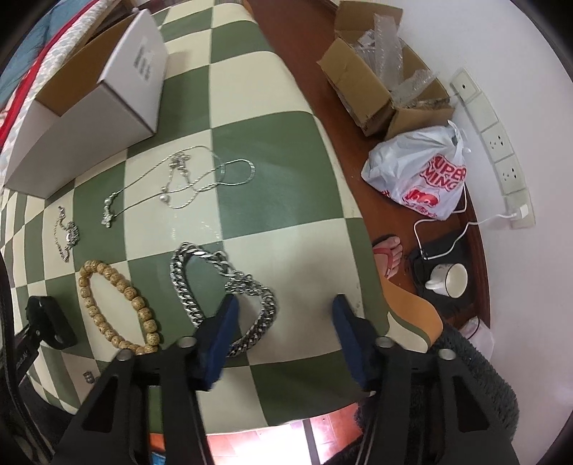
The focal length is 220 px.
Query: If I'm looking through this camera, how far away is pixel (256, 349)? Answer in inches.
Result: About 4.7 in from the camera.
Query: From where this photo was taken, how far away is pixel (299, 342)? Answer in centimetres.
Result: Looks like 12.1 cm.
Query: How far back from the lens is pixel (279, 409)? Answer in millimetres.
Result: Approximately 117 mm.
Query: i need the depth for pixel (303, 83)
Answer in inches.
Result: The camera is 23.6 in from pixel (303, 83).
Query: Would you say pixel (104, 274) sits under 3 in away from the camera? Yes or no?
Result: No
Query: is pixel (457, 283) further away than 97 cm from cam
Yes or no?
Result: No
